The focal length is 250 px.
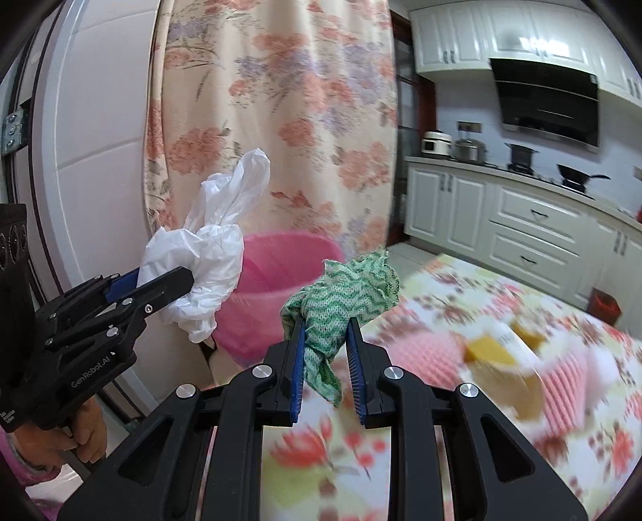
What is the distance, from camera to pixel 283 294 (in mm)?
288

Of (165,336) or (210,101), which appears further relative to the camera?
(165,336)

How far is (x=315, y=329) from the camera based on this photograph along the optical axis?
4.36 inches

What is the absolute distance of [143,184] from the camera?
33.7 centimetres

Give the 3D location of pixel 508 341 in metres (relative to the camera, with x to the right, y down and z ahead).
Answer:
(0.239, 0.098, 0.240)

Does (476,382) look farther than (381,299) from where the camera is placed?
Yes

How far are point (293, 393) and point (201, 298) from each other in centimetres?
10.4

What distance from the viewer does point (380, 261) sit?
15.0cm

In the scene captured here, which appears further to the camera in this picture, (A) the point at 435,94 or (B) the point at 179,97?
(A) the point at 435,94

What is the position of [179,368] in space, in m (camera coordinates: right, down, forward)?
(-0.355, 0.256, 0.502)

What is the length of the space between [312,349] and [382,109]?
71.7 cm

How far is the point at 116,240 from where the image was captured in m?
0.341

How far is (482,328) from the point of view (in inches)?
12.14

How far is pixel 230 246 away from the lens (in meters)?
0.155

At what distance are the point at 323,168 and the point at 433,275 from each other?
0.333m

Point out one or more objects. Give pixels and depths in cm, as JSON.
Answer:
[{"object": "floral worktop", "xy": [329, 453], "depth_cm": 18.0}, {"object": "round pink-lined bin", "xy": [281, 277], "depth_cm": 51.1}]

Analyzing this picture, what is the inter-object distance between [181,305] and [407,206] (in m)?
2.111

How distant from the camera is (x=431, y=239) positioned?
6.240ft
